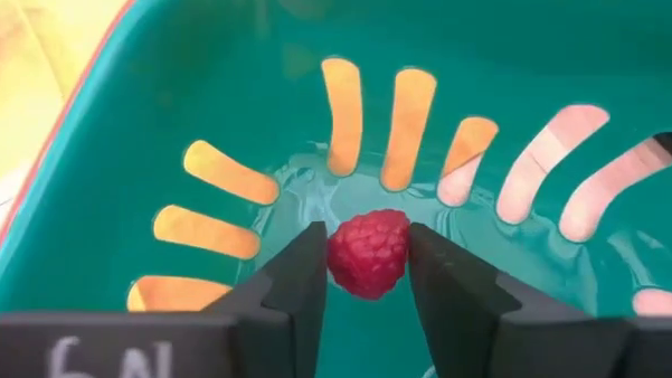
The estimated distance from the red raspberry seen at x=368, y=251 to the spot at x=270, y=221 is three inches.
With the red raspberry seen at x=368, y=251 set to zero depth, the spot at x=549, y=271 sits at two inches.
From the lens, the spot at x=270, y=221 is about seven inches away.
In the real scene, the spot at x=549, y=271 and the spot at x=238, y=87 are separated by six inches, point to point.
In camera coordinates, the spot at x=451, y=286 has a depth of three inches.
The spot at x=640, y=169 appears at a camera distance of five inches.
The camera's distance to the spot at x=535, y=104 comes out to five inches.
The image puts the spot at x=238, y=87 at a depth of five inches.
